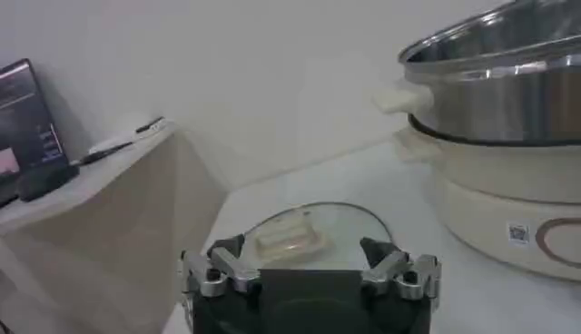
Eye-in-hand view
How much further from the lens than pixel (x=491, y=214) is the cover seen at (x=290, y=238), in cm? Just the number.
15.1

Tell me how far into the scene pixel (x=68, y=215) sits, measured from the camera. I need it in cm. Just the number.
83.5

From where this photo was taken, how far away is pixel (x=380, y=206), in cm? Just the number.
48.8

Pixel (x=93, y=52) further away than pixel (x=161, y=216)? Reply YES or NO.
NO.

i need the depth for pixel (x=497, y=275)
I need it in cm. Just the number.
30.9

